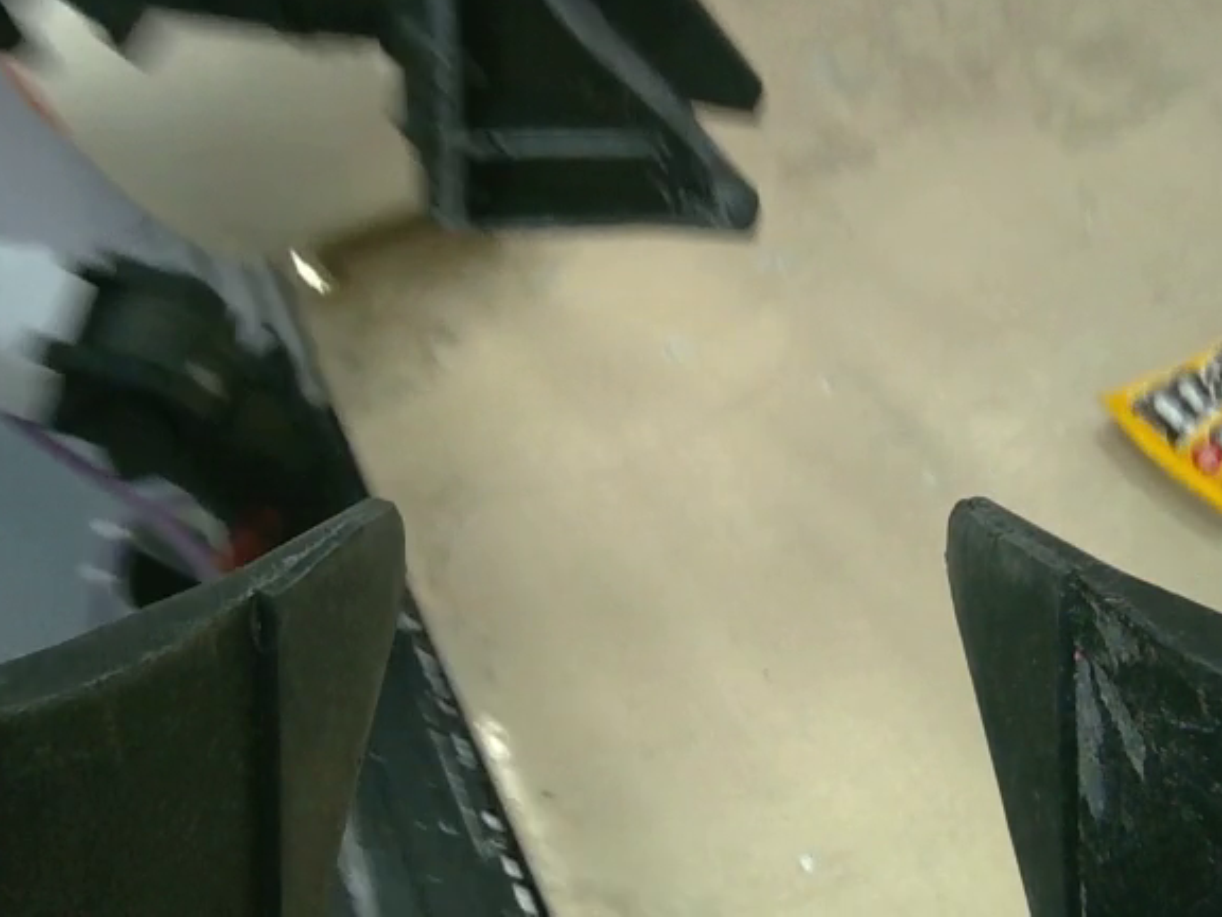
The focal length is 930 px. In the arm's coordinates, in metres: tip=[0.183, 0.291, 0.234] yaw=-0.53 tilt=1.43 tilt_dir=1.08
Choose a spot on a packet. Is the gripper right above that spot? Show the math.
Packet: pixel (1208, 417)
Where the gripper would land: (873, 773)
Offset right in the picture ≈ 0.144 m
Offset up in the picture ≈ 0.119 m
Picture right, in the arm's axes = (cos(yaw), sin(yaw)) = (cos(-0.53), sin(-0.53)) = (0.863, -0.506)
Picture up, in the arm's axes = (-sin(yaw), cos(yaw)) = (0.506, 0.863)
Move = offset right × picture right + offset up × picture up = 0.144 × (0.863, -0.506) + 0.119 × (0.506, 0.863) = (0.184, 0.030) m
New position = tip + move = (0.183, 0.291) + (0.184, 0.030) = (0.367, 0.321) m
Length of the move = √(0.184² + 0.030²) = 0.186 m
Lined up (within 0.02 m)? 0.186 ≥ 0.02, so no
